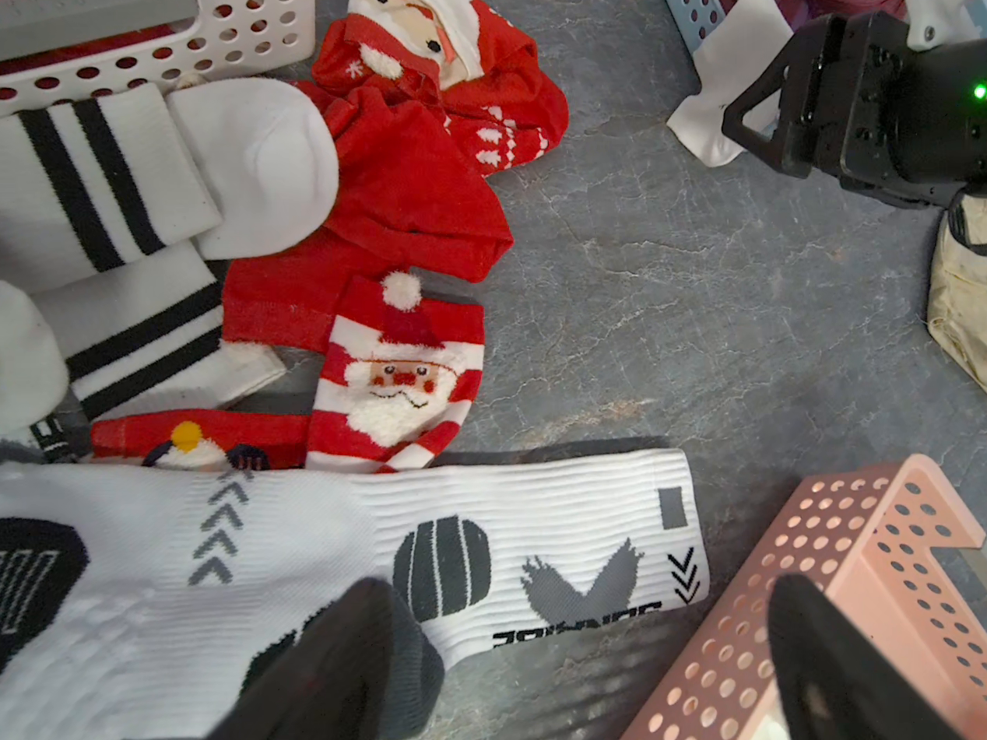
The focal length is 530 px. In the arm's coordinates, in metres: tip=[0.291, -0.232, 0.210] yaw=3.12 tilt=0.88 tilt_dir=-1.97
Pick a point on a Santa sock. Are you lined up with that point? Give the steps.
Santa sock: at (404, 359)
Going straight down, the gripper lands at: (421, 547)
Gap right in the picture ≈ -0.015 m
Gap up in the picture ≈ 0.085 m
Picture right, in the arm's axes = (cos(yaw), sin(yaw)) = (cos(3.12), sin(3.12)) = (-1.000, 0.022)
Picture up, in the arm's axes = (-sin(yaw), cos(yaw)) = (-0.022, -1.000)
Move = gap right * picture right + gap up * picture up = -0.015 * (-1.000, 0.022) + 0.085 * (-0.022, -1.000) = (0.013, -0.085) m
New position = tip + move = (0.291, -0.232) + (0.013, -0.085) = (0.304, -0.317) m
Length of the move = sqrt(0.013^2 + (-0.085)^2) = 0.086 m
Lined up (within 0.02 m)? 0.086 >= 0.02, so no
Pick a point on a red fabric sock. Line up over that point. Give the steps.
Red fabric sock: at (196, 440)
Going straight down, the gripper lands at: (421, 547)
Gap right in the picture ≈ -0.097 m
Gap up in the picture ≈ 0.042 m
Picture right, in the arm's axes = (cos(yaw), sin(yaw)) = (cos(3.12), sin(3.12)) = (-1.000, 0.022)
Picture up, in the arm's axes = (-sin(yaw), cos(yaw)) = (-0.022, -1.000)
Move = gap right * picture right + gap up * picture up = -0.097 * (-1.000, 0.022) + 0.042 * (-0.022, -1.000) = (0.096, -0.044) m
New position = tip + move = (0.291, -0.232) + (0.096, -0.044) = (0.387, -0.276) m
Length of the move = sqrt(0.096^2 + (-0.044)^2) = 0.106 m
Already lined up (within 0.02 m)? 0.106 >= 0.02, so no
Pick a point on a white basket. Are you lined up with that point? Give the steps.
White basket: at (264, 40)
Going straight down, the gripper lands at: (421, 547)
Gap right in the picture ≈ -0.100 m
Gap up in the picture ≈ 0.229 m
Picture right, in the arm's axes = (cos(yaw), sin(yaw)) = (cos(3.12), sin(3.12)) = (-1.000, 0.022)
Picture up, in the arm's axes = (-sin(yaw), cos(yaw)) = (-0.022, -1.000)
Move = gap right * picture right + gap up * picture up = -0.100 * (-1.000, 0.022) + 0.229 * (-0.022, -1.000) = (0.095, -0.231) m
New position = tip + move = (0.291, -0.232) + (0.095, -0.231) = (0.386, -0.463) m
Length of the move = sqrt(0.095^2 + (-0.231)^2) = 0.250 m
Lined up (within 0.02 m)? 0.250 >= 0.02, so no
